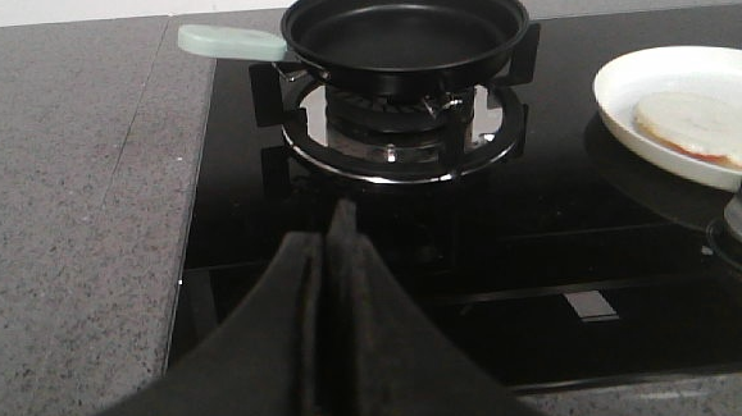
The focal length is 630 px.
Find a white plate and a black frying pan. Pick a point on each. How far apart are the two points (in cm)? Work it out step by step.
White plate: pixel (706, 71), depth ≈ 49.5 cm
Black frying pan: pixel (396, 36), depth ≈ 47.0 cm
Offset in the image plane ≈ 24.5 cm
Depth offset = 49.5 - 47.0 = 2.5 cm
Total distance = √(offset in the image plane² + depth offset²) = √(24.5² + 2.5²) = 24.6 cm
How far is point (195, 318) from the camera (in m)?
0.320
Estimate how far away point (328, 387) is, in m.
0.098
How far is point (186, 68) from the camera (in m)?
0.583
